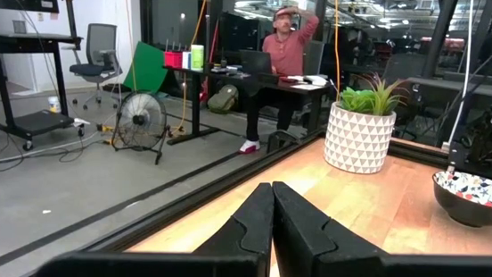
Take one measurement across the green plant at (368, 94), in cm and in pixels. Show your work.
Physical size ≈ 11.6 cm
Opposite edges: (343, 91), (400, 98)
Apparent size = √((400 - 343)² + (98 - 91)²) = 57 px
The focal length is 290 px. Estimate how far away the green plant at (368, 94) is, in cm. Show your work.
Depth = focal length × physical size / apparent size = 290 × 11.6 / 57 = 59.0 cm
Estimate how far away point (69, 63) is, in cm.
353.7
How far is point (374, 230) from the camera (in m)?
0.42
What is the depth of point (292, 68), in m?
2.31
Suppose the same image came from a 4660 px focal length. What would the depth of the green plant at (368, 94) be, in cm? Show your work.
Depth = focal length × physical size / apparent size = 4660 × 11.6 / 57 = 948.4 cm
